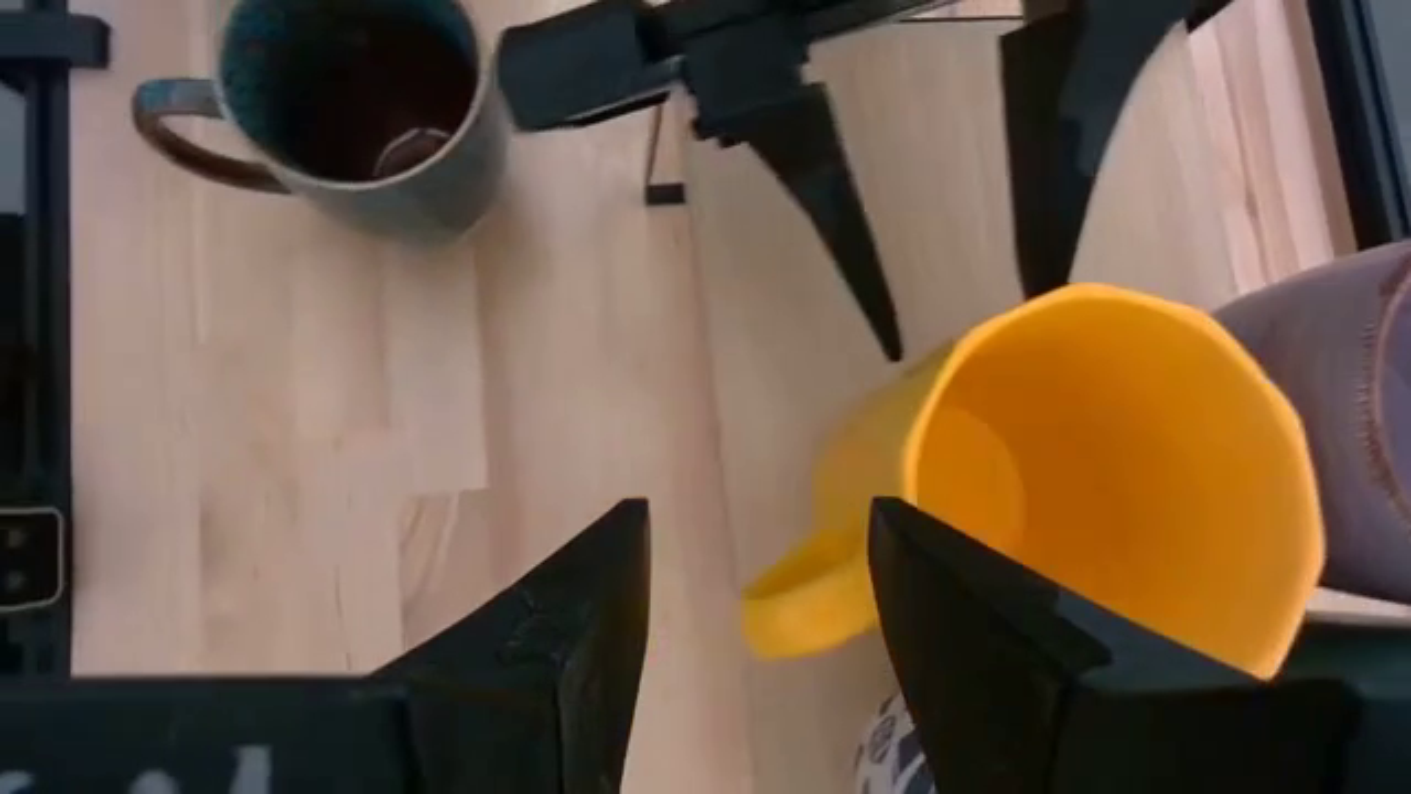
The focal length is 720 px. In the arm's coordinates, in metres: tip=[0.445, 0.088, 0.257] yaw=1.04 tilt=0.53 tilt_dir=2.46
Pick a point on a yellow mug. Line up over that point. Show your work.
Yellow mug: pixel (1090, 437)
Spot straight below the gripper: (677, 517)
Gap right in the image ≈ 0.102 m
Gap up in the image ≈ 0.023 m
Image right, in the arm's axes = (cos(yaw), sin(yaw)) = (cos(1.04), sin(1.04)) = (0.506, 0.862)
Image up, in the arm's axes = (-sin(yaw), cos(yaw)) = (-0.862, 0.506)
Move = gap right · image right + gap up · image up = 0.102 · (0.506, 0.862) + 0.023 · (-0.862, 0.506) = (0.032, 0.100) m
New position = tip + move = (0.445, 0.088) + (0.032, 0.100) = (0.477, 0.188) m
Length of the move = √(0.032² + 0.100²) = 0.105 m
Lined up already (within 0.02 m)? 0.105 ≥ 0.02, so no
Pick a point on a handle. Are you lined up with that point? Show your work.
Handle: pixel (179, 95)
Spot straight below the gripper: (677, 517)
Gap right in the image ≈ -0.195 m
Gap up in the image ≈ 0.157 m
Image right, in the arm's axes = (cos(yaw), sin(yaw)) = (cos(1.04), sin(1.04)) = (0.506, 0.862)
Image up, in the arm's axes = (-sin(yaw), cos(yaw)) = (-0.862, 0.506)
Move = gap right · image right + gap up · image up = -0.195 · (0.506, 0.862) + 0.157 · (-0.862, 0.506) = (-0.234, -0.089) m
New position = tip + move = (0.445, 0.088) + (-0.234, -0.089) = (0.211, -0.001) m
Length of the move = √((-0.234)² + (-0.089)²) = 0.250 m
Lined up (within 0.02 m)? 0.250 ≥ 0.02, so no
